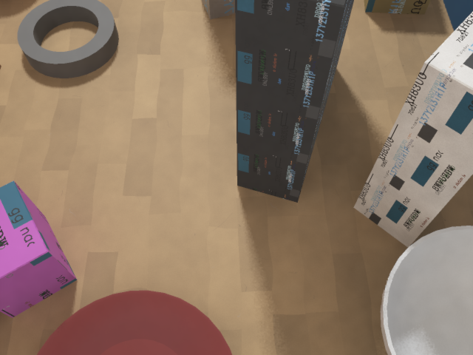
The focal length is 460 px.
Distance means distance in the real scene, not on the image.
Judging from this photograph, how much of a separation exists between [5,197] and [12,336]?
0.12 metres

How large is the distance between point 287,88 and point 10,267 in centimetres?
24.6

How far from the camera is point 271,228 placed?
0.45m

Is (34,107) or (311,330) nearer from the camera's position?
(311,330)

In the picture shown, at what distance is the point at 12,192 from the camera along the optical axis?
15.08 inches

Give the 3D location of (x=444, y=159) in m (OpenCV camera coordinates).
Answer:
(0.145, -0.013, 0.323)

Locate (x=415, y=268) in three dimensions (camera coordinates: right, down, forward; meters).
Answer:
(0.152, 0.078, 0.394)

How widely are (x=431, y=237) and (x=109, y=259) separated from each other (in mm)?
281

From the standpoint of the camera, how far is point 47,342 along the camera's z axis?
0.38m

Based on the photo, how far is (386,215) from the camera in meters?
0.42

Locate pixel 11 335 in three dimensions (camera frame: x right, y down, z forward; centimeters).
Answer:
(-19.3, 13.5, 39.9)

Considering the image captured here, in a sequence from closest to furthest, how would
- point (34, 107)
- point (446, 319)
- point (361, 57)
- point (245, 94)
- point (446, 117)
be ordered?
point (446, 117)
point (245, 94)
point (446, 319)
point (34, 107)
point (361, 57)

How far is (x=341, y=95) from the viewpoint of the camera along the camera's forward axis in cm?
52.5

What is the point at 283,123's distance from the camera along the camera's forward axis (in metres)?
0.36

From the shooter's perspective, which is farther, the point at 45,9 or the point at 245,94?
the point at 45,9

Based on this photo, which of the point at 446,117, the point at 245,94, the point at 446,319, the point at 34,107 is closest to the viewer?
the point at 446,117

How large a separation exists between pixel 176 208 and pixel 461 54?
28.3 cm

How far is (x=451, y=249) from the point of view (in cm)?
39.4

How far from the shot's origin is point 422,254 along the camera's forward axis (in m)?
0.39

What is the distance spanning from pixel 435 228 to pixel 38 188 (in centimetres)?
39.3

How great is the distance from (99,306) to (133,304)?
2.8 centimetres

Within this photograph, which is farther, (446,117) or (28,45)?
(28,45)

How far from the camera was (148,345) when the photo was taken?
0.39m
